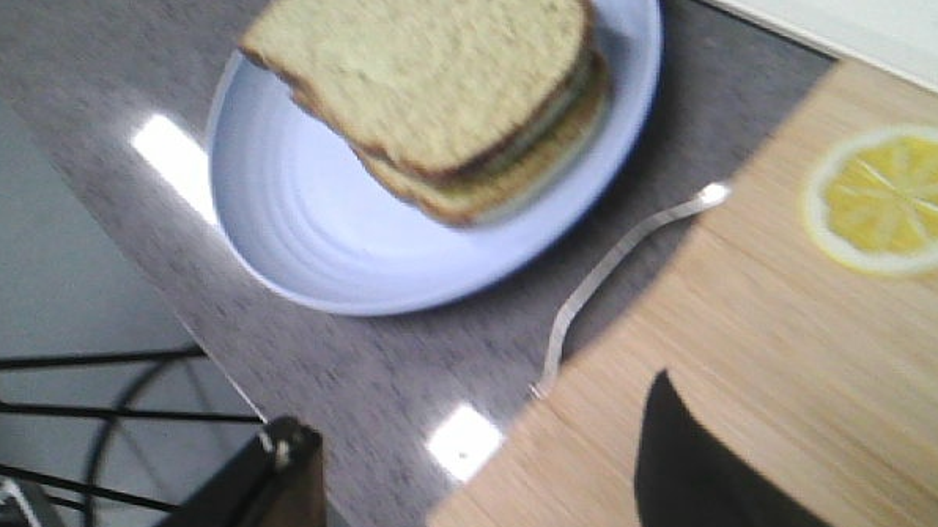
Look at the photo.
Taking the point where the gripper's fingers meet when closed as the origin, give the x, y, z location of the yellow lemon in millimetres along the camera axes, x right, y down, z forward.

(141, -52, 148)

Estimate the sandwich's position minus the fingertip point, component-wise along the camera axes x right, y down, z forward, in millimetres.

(-13, -122, 204)

